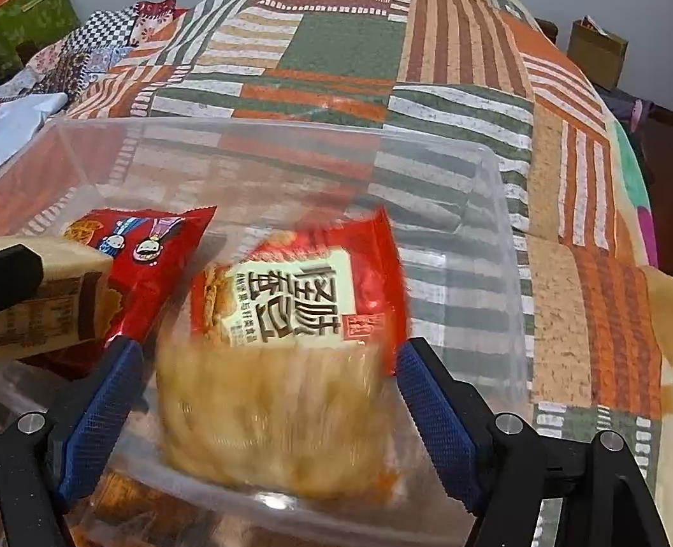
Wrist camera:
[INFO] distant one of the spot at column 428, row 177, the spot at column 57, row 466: the spot at column 428, row 177
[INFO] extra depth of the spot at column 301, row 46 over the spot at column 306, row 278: 6.6 inches
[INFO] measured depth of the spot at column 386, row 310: 6.0 inches
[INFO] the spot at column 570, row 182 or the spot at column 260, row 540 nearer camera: the spot at column 260, row 540
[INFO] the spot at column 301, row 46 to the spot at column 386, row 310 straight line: 11.7 inches
